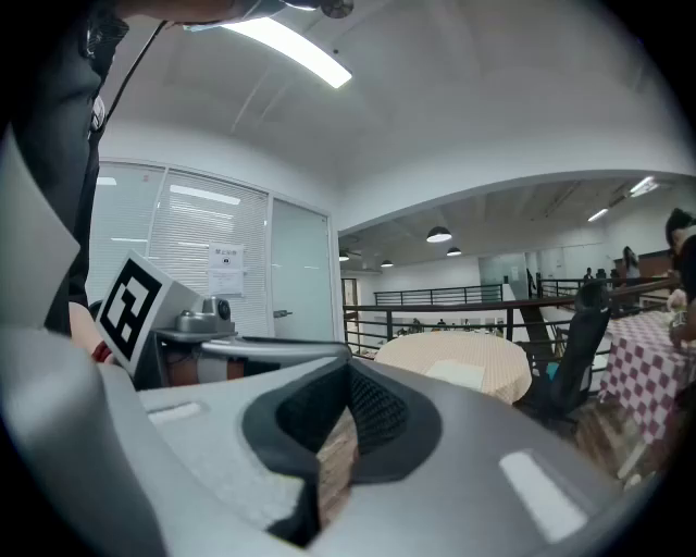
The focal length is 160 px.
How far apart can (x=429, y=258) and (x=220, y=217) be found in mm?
7754

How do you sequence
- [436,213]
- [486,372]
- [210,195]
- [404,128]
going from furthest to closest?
[436,213]
[404,128]
[210,195]
[486,372]

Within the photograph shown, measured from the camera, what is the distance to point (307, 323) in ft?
6.897

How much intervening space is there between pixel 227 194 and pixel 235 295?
1059mm

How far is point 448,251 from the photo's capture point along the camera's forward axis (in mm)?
6002

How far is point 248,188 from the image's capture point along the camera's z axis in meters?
1.542

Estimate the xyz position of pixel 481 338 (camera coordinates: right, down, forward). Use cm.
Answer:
(107.5, 50.6, 107.9)

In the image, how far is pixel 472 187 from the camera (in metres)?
1.412

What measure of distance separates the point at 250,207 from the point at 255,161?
2.099 ft

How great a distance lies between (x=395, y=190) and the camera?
204.8 centimetres

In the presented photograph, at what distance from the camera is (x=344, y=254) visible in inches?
203.26

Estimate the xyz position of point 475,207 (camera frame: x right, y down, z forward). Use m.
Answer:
(4.574, -2.535, 4.808)

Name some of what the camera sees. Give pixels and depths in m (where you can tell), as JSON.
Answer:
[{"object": "black chair", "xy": [576, 349]}, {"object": "notebook", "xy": [462, 374], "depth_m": 0.678}]

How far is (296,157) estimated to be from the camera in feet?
6.751

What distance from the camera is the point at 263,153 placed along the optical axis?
5.471 feet

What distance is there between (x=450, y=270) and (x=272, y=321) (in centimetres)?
794.1

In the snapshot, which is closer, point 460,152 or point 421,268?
point 460,152

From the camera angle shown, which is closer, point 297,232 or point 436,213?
point 297,232
